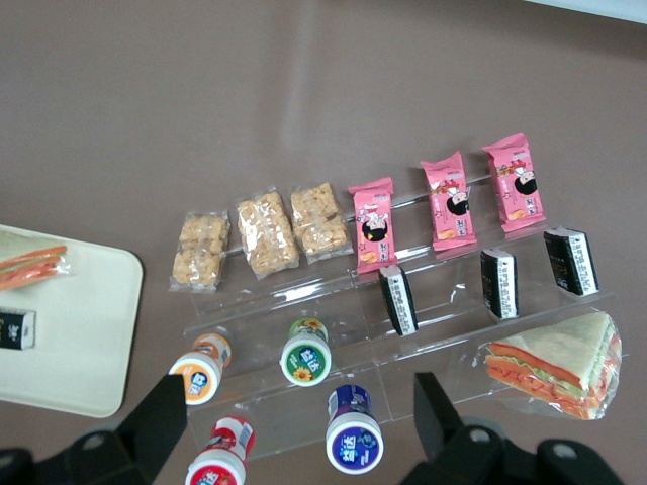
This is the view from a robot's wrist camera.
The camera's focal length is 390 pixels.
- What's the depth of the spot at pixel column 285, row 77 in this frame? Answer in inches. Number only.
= 22.0
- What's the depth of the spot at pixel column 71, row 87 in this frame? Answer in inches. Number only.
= 22.0
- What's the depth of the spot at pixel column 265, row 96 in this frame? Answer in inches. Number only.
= 22.1
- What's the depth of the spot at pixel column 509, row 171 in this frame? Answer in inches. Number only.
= 20.1
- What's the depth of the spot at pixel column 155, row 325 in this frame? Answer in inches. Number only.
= 23.3
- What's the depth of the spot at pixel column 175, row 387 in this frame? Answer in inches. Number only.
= 5.1
